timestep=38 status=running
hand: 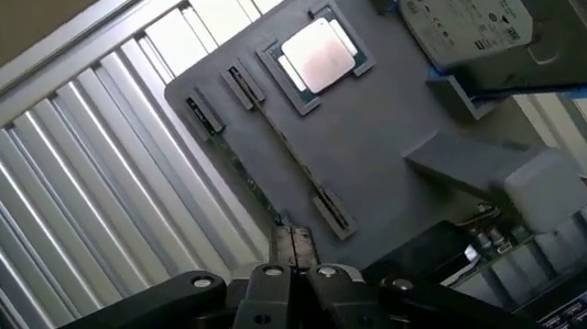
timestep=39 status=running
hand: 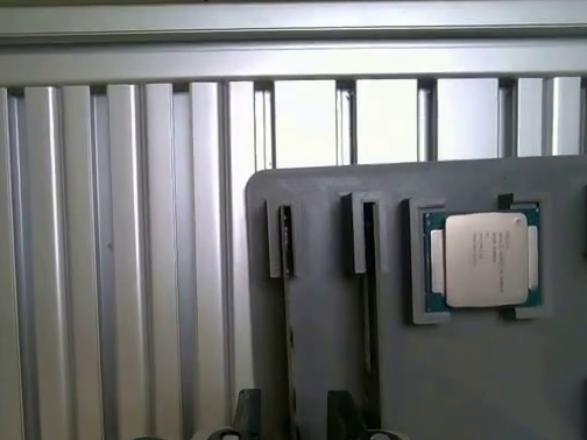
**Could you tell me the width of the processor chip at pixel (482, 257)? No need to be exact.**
About 4 cm.

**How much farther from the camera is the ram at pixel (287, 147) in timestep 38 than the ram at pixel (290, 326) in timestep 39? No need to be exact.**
10 cm.

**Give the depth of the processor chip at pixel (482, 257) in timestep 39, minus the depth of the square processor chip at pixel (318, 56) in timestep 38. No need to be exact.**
-10 cm.

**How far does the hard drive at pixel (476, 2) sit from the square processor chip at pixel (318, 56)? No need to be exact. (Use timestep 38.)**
About 11 cm.

